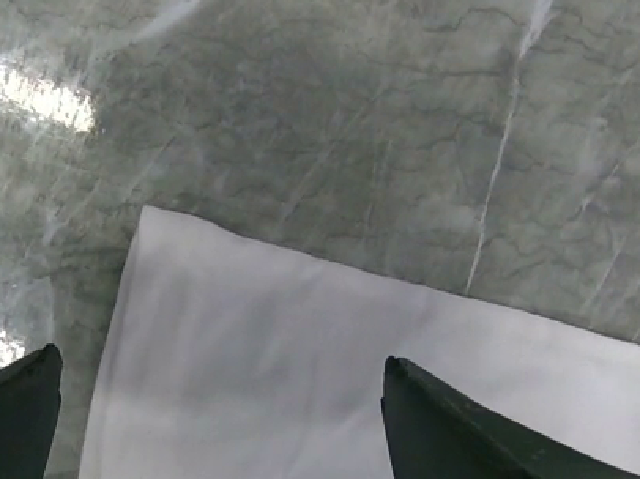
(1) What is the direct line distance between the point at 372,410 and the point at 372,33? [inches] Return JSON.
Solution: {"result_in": 4.6}
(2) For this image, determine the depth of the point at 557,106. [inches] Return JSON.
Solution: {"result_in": 8.0}
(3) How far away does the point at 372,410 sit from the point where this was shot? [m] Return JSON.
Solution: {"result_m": 0.205}
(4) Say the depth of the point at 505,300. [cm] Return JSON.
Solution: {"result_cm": 21.1}
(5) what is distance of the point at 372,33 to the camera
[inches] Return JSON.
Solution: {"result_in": 7.2}
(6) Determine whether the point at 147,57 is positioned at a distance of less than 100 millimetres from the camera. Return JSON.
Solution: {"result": false}
